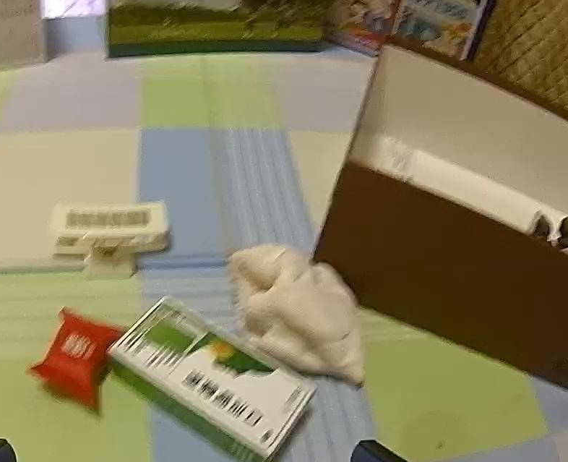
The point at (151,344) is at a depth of 30.6cm.
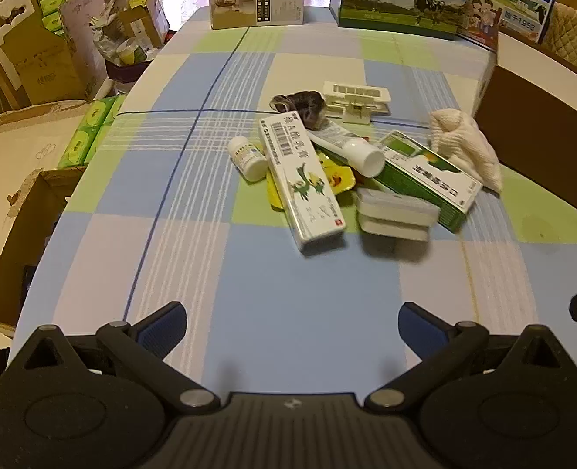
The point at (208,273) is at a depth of 25.7cm.
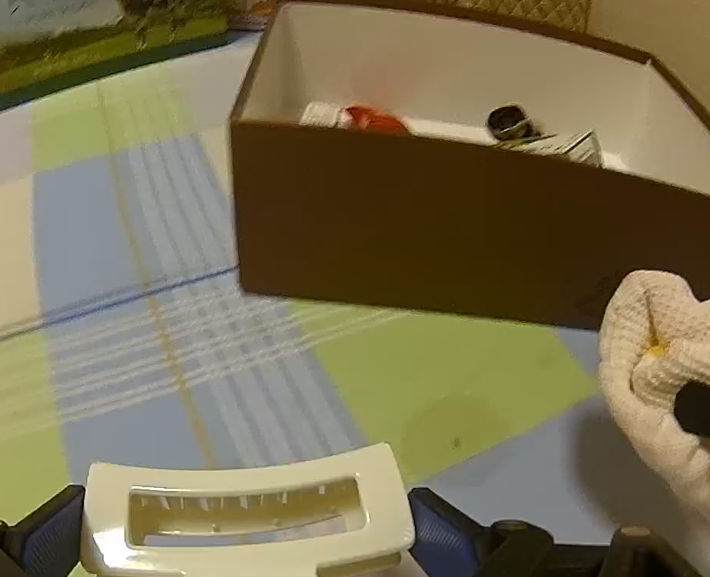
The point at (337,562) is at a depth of 12.0cm.
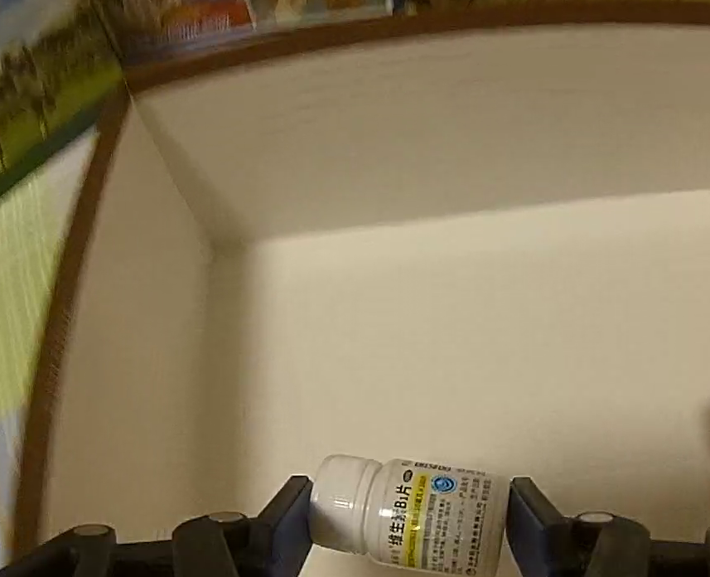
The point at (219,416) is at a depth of 25.6cm.
